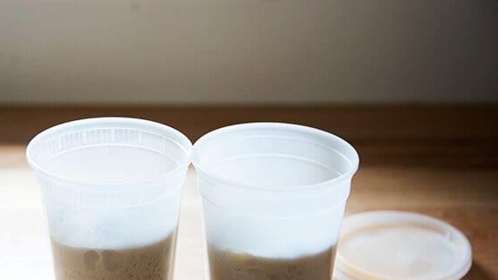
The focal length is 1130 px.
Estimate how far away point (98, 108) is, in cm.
123.8
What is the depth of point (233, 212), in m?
0.799
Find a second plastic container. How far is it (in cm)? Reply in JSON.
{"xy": [272, 229], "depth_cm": 79.8}
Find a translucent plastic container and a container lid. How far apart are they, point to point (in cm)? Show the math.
Translucent plastic container: pixel (111, 225), depth ≈ 79.2 cm
Container lid: pixel (401, 253), depth ≈ 96.3 cm
Gap in the image plane ≈ 23.5 cm
Depth gap = 96.3 - 79.2 = 17.1 cm
Total distance = sqrt(gap in the image plane^2 + depth gap^2) = sqrt(23.5^2 + 17.1^2) = 29.1 cm
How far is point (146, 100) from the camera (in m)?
1.253
